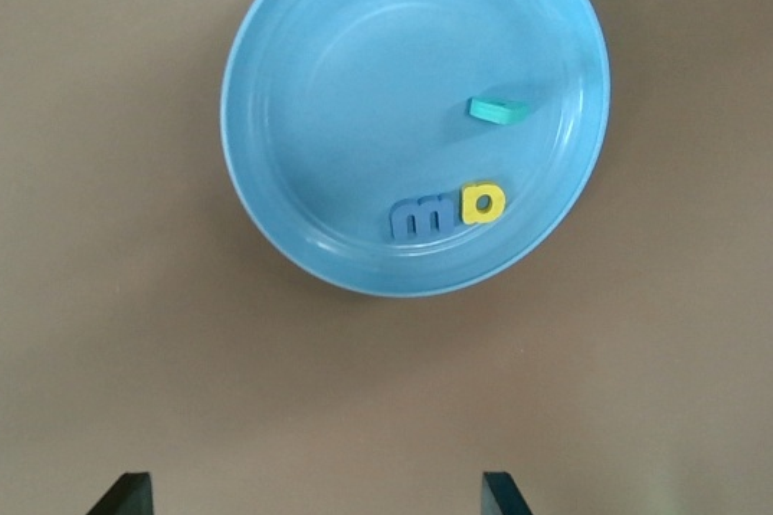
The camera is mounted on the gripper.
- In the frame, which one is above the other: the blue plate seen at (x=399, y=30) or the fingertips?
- the blue plate seen at (x=399, y=30)
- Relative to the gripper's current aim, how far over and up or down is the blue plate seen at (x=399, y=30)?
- 0.032 metres right, 0.172 metres up
